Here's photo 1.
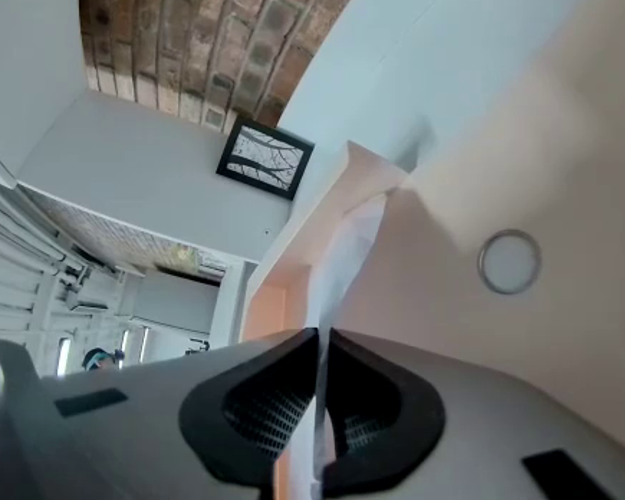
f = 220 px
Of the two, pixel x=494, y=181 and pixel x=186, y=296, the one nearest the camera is pixel x=494, y=181.
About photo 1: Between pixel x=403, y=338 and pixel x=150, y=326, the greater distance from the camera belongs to pixel x=150, y=326.
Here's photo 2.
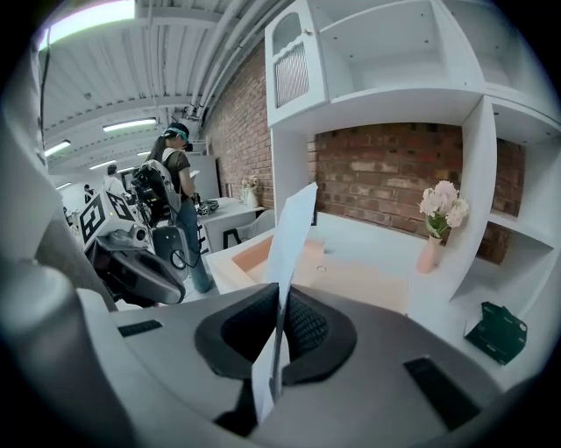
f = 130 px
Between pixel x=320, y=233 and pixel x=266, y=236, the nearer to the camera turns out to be pixel x=266, y=236.
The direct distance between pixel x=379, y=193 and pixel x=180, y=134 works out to 1.42 m.
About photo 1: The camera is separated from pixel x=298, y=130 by 0.37 m.
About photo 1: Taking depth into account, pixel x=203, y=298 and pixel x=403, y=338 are 2.52 m apart.
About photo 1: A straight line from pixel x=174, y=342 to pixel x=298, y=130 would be 4.24 m long.
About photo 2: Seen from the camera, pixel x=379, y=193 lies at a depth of 0.52 m.
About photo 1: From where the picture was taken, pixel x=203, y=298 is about 2.25 m away.
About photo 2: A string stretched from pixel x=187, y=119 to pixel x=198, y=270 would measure 3.54 m.
